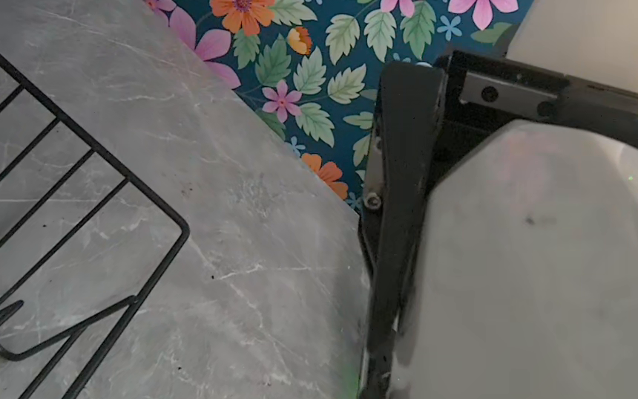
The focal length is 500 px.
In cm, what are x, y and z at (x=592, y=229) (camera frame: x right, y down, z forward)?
(4.7, 0.5, 7.9)

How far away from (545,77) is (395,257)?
85 millimetres

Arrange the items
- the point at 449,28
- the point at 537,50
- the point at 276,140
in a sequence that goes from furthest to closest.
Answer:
1. the point at 276,140
2. the point at 449,28
3. the point at 537,50

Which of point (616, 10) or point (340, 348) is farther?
point (340, 348)

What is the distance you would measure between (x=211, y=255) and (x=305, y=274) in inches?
4.98

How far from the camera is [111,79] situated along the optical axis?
1.776 feet

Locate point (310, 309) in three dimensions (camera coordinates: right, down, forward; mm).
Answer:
(-4, 112, 588)

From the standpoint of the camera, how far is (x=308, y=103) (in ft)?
2.46

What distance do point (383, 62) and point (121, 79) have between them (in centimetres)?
33.1

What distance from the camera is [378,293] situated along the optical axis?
0.392 ft

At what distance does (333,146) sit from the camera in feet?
2.57

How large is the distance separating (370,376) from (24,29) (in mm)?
509

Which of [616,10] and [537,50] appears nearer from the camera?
[616,10]

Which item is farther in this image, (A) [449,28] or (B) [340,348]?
(A) [449,28]

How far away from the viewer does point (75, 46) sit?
0.53m

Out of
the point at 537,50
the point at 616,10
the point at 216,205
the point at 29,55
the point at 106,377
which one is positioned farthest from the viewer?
the point at 216,205

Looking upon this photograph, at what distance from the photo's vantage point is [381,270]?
121mm

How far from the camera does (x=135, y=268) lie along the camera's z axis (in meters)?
0.46

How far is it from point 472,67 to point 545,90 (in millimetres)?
26

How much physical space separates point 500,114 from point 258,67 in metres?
0.61

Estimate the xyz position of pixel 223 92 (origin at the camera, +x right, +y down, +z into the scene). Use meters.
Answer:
(-0.118, -0.132, 0.668)

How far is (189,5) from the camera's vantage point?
2.299 feet

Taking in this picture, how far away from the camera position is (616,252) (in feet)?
0.24
